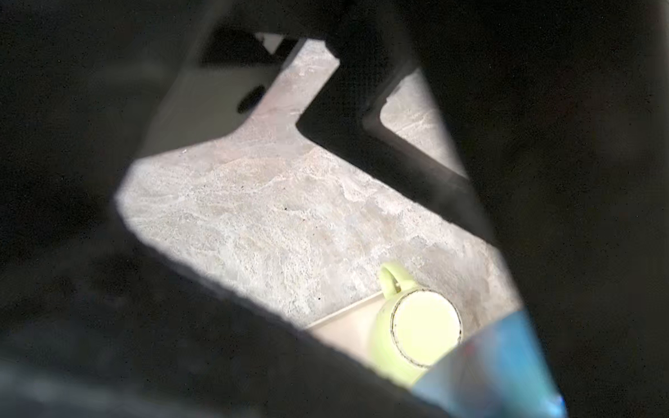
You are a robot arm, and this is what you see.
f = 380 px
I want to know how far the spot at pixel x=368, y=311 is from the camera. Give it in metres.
Roughly 0.397 metres from the viewpoint.
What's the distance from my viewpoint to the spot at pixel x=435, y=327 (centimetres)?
Maybe 28.7 centimetres.
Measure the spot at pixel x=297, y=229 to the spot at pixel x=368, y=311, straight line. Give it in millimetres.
Around 121 millimetres, point to point.
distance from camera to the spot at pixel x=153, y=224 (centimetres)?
The spot at pixel x=153, y=224 sits about 45.6 centimetres away.
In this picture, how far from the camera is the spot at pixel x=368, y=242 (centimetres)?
Looks like 43.7 centimetres.
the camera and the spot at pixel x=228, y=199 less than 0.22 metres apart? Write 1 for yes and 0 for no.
0
